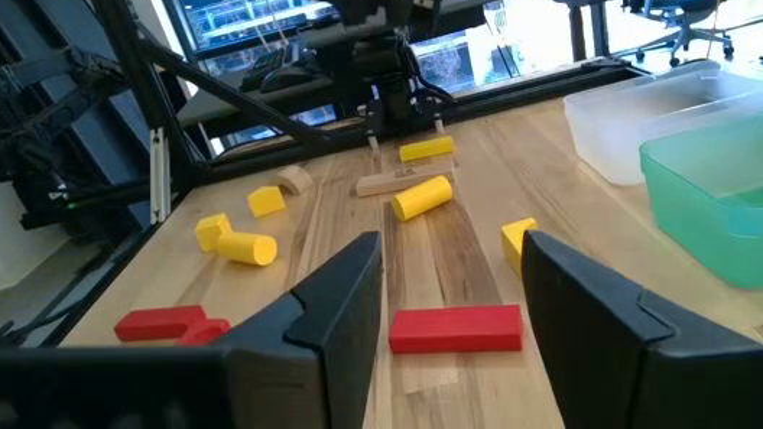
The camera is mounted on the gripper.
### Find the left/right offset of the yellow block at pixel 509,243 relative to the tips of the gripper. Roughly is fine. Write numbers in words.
right by six centimetres

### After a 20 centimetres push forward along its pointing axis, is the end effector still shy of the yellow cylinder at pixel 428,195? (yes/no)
yes

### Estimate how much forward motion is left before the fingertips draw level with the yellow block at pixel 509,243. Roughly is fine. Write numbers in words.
twenty-four centimetres

